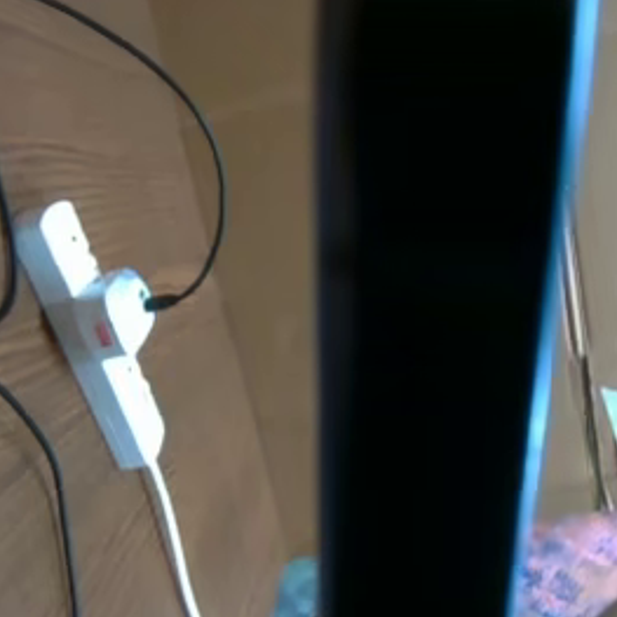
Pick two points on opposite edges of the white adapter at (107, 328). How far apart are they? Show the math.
True size ≈ 6.3 cm
Edge pixels: (64, 349), (147, 310)
Size in the image = √((147 - 64)² + (349 - 310)²) = 92 px
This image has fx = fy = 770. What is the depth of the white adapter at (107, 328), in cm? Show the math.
Distance from the camera = focal length × true size / size in the image = 770 × 6.3 / 92 = 52.7 cm
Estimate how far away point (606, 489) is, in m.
1.047
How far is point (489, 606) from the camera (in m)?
0.054
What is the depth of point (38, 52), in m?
0.581
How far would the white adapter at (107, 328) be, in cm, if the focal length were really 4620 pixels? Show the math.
Distance from the camera = focal length × true size / size in the image = 4620 × 6.3 / 92 = 316.4 cm
